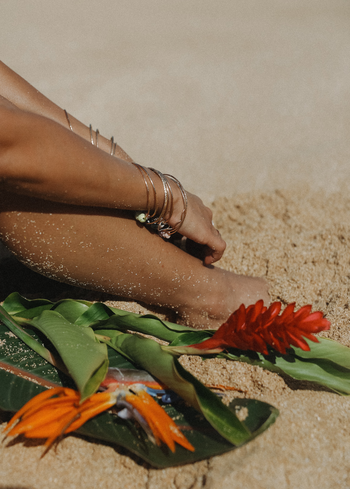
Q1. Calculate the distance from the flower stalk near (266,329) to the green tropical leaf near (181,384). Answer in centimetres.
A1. 9.0

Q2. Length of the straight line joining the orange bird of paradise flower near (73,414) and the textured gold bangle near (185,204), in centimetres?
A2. 27.1

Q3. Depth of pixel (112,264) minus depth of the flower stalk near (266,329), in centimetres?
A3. 13.5

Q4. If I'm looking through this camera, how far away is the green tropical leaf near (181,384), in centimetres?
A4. 46.5

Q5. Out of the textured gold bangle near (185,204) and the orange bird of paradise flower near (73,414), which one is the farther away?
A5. textured gold bangle

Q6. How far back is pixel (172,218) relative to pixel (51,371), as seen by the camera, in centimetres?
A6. 9.0

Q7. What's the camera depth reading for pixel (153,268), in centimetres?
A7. 63.1

